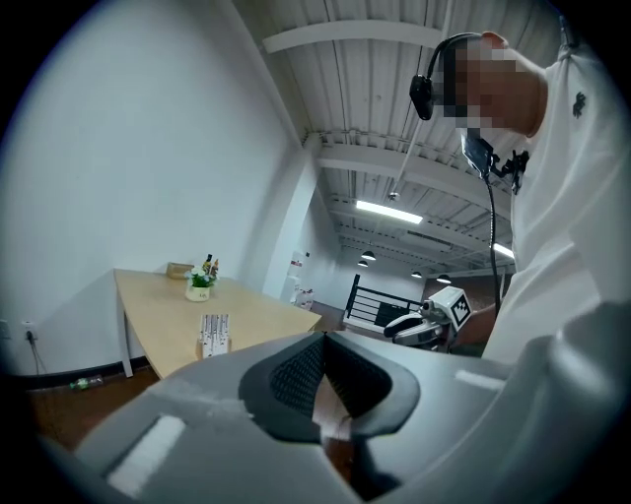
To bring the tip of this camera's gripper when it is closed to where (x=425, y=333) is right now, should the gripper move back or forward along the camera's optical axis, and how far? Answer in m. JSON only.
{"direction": "forward", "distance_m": 0.146}

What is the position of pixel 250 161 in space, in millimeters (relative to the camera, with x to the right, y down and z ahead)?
(-633, -863, 1191)

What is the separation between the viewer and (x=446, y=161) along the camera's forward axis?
1.444m

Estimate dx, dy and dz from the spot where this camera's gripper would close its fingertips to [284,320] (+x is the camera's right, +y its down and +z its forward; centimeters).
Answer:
(-21.0, 33.7, 71.2)

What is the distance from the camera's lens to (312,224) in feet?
10.299

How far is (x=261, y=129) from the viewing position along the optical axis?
112.4cm

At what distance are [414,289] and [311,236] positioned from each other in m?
3.737

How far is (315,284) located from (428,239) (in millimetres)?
3571

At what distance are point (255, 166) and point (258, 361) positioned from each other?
1.615 metres

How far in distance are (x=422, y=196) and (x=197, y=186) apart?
3.204m

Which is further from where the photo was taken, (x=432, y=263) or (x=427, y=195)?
(x=432, y=263)

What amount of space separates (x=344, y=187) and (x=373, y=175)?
77.0 centimetres

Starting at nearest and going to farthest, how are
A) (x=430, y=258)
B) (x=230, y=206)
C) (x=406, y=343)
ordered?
(x=406, y=343)
(x=230, y=206)
(x=430, y=258)

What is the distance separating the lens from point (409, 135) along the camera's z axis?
1.336 m

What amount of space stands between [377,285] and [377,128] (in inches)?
163.48

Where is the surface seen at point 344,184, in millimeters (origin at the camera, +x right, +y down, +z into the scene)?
(528, -1439, 2884)

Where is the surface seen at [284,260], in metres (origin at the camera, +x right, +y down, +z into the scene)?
(-0.443, 0.080, 1.885)

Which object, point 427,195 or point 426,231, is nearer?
point 427,195

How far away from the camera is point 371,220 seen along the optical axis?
3562mm

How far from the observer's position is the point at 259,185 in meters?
1.406

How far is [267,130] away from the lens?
1.189 meters

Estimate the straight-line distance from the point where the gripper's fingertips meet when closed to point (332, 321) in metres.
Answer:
3.450

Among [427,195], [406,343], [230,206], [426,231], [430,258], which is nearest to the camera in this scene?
[406,343]

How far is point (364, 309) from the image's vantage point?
14.033 feet

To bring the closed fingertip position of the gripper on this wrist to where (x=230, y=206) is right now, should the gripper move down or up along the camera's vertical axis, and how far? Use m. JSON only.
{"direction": "up", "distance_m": 0.478}

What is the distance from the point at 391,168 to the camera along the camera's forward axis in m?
1.632

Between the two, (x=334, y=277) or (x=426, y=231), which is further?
(x=334, y=277)
